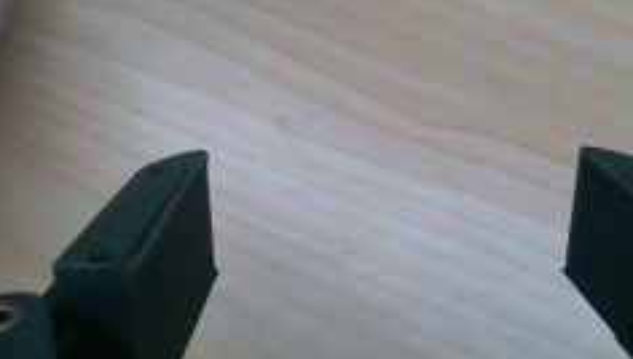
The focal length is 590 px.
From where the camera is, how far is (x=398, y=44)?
0.19 m

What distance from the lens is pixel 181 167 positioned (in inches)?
3.64

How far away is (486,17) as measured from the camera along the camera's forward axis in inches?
7.79

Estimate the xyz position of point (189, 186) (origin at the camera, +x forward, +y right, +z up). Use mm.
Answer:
(87, -19, -1)

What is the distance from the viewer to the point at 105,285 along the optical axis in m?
0.07

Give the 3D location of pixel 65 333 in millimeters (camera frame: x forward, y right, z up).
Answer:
(68, -28, -17)

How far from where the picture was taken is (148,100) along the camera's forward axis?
178 millimetres

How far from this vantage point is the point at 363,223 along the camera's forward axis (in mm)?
156

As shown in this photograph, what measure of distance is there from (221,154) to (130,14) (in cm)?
6.9

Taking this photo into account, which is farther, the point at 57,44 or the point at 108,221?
the point at 57,44

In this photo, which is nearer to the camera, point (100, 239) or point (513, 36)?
point (100, 239)

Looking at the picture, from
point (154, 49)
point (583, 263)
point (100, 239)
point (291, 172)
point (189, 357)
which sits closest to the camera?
point (100, 239)

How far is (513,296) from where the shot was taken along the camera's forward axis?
145 millimetres

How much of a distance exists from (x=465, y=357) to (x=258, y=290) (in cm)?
5.2

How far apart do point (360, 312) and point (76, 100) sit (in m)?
0.11

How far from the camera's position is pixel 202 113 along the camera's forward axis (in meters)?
0.18

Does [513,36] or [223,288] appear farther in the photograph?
[513,36]

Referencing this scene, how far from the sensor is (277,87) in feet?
0.59

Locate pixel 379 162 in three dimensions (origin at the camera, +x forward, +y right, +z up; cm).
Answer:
(16.6, 1.8, 0.5)

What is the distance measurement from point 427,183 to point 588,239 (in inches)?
2.84

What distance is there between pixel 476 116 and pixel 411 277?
0.06 meters

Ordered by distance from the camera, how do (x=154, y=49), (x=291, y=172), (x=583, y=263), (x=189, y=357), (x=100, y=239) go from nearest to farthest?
(x=100, y=239) → (x=583, y=263) → (x=189, y=357) → (x=291, y=172) → (x=154, y=49)

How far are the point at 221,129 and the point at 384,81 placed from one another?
0.05 m
